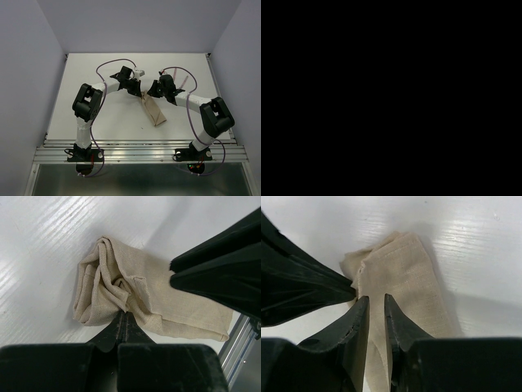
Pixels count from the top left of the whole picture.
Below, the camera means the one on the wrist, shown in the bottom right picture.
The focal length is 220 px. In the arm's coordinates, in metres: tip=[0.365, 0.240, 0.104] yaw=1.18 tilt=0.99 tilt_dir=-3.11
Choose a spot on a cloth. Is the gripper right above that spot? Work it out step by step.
Cloth: pixel (403, 276)
Spot straight below the gripper: (409, 293)
Offset right in the image ≈ -0.006 m
Offset up in the image ≈ 0.015 m
Image right, in the arm's axes = (cos(yaw), sin(yaw)) = (cos(1.18), sin(1.18)) = (0.381, 0.925)
Image up, in the arm's axes = (-sin(yaw), cos(yaw)) = (-0.925, 0.381)
Move = offset right × image right + offset up × image up = -0.006 × (0.381, 0.925) + 0.015 × (-0.925, 0.381) = (-0.016, 0.000) m
Goal = tip + move = (0.365, 0.240) + (-0.016, 0.000) = (0.349, 0.240) m
Distance to move = √((-0.016)² + 0.000²) = 0.016 m
Lined up (within 0.02 m)? 0.016 < 0.02, so yes
